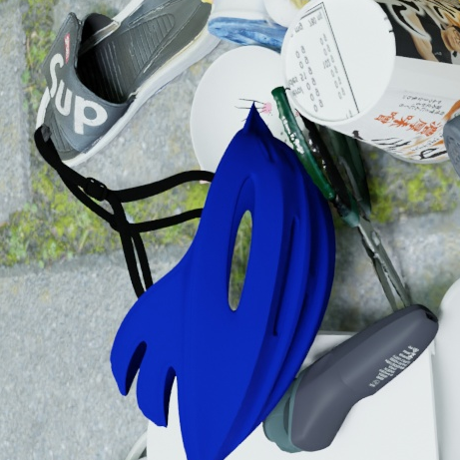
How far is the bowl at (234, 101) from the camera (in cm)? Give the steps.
Edge pixels: (215, 59), (214, 171)
Real span across the view ~ 8.8 cm
Span in pixels = sqrt((215 - 214)**2 + (171 - 59)**2) = 112 px
Focal length ~ 920 px
Depth = focal length * real span / span in pixels = 920 * 8.8 / 112 = 72.3 cm
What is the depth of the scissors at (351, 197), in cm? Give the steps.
Edge pixels: (280, 87), (413, 303)
Real span across the view ~ 18.5 cm
Span in pixels = sqrt((413 - 280)**2 + (303 - 87)**2) = 254 px
Depth = focal length * real span / span in pixels = 920 * 18.5 / 254 = 67.0 cm
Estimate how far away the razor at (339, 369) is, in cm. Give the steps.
Edge pixels: (278, 447), (422, 305)
Real span across the view ~ 13.3 cm
Span in pixels = sqrt((422 - 278)**2 + (447 - 305)**2) = 202 px
Depth = focal length * real span / span in pixels = 920 * 13.3 / 202 = 60.6 cm
